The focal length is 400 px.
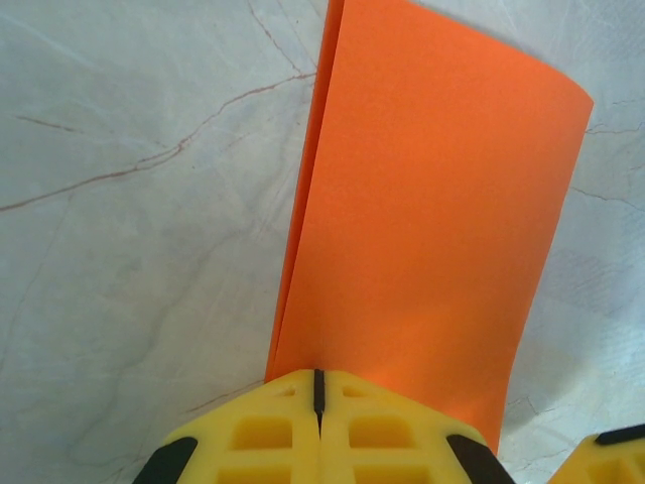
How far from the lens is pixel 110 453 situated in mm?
73

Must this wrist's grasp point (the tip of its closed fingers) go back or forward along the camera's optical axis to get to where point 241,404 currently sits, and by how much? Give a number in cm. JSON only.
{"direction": "back", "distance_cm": 2.0}

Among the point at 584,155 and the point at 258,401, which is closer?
the point at 258,401

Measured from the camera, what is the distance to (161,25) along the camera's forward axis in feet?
0.200

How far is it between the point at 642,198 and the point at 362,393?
164 millimetres

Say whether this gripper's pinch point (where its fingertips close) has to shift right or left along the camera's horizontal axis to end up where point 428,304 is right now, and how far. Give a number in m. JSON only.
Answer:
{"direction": "right", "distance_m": 0.030}

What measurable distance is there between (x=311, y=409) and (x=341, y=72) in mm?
64

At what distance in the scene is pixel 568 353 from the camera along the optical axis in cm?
16.4

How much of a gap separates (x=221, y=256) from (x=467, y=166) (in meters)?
0.067

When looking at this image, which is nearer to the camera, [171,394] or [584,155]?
[171,394]

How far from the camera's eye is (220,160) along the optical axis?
71 millimetres

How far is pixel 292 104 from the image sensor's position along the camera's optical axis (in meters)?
0.075

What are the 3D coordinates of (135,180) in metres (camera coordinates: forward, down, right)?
(0.064, -0.010, -0.030)

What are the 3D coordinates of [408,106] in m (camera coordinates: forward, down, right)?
(0.088, -0.031, 0.020)

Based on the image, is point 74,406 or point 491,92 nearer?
point 74,406

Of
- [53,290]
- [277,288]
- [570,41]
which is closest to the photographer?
[53,290]

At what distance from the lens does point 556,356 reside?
0.159m

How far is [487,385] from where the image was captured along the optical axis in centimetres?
13.4

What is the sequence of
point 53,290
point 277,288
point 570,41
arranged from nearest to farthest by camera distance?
point 53,290 < point 277,288 < point 570,41

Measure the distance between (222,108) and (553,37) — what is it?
10.0cm

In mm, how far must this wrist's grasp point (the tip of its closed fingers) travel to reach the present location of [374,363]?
18

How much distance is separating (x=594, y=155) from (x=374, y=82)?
10.2cm

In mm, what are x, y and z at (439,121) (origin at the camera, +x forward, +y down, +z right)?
(94, -29, 29)

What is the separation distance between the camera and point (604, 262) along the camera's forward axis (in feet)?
0.530

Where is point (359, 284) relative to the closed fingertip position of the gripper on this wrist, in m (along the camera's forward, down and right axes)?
(0.000, -0.025, 0.009)

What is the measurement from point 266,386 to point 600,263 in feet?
0.492

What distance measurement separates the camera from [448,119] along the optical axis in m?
0.095
